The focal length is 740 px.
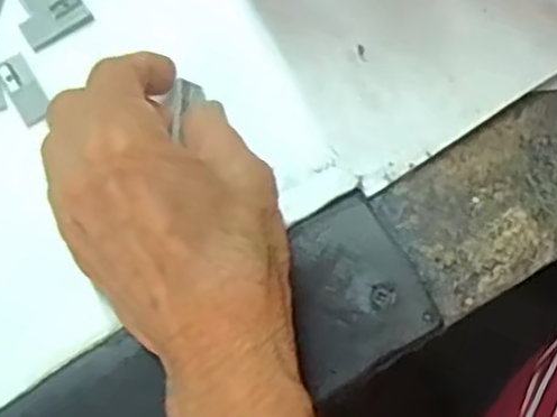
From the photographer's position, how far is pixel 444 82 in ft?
0.951

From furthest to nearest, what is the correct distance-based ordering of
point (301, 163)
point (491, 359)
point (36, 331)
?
point (491, 359) > point (301, 163) > point (36, 331)

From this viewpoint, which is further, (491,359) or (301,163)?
(491,359)

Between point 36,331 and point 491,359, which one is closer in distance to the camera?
point 36,331

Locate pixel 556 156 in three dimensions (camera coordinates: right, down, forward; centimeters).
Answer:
(10.9, -2.1, 28.9)

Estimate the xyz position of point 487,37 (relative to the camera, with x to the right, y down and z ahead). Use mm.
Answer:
(83, -68, 292)

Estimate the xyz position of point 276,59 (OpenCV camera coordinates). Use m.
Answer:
(-0.001, -0.060, 0.301)

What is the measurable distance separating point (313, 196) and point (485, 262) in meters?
0.069

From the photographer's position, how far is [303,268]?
0.869 ft

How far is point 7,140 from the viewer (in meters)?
0.292

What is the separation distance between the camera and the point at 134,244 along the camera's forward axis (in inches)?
8.69

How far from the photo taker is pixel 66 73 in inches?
11.84

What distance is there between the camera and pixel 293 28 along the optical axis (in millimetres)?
302

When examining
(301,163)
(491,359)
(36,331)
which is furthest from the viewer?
(491,359)

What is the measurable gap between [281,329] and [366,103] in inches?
4.32

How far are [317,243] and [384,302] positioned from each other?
0.104ft

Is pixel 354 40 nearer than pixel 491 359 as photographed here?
Yes

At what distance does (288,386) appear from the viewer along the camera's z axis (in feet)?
0.704

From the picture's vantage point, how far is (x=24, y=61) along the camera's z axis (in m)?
0.301

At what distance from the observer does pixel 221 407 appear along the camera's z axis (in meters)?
0.216

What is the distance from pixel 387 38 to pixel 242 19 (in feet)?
0.198

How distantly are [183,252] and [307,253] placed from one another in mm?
61

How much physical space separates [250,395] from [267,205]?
0.193 ft
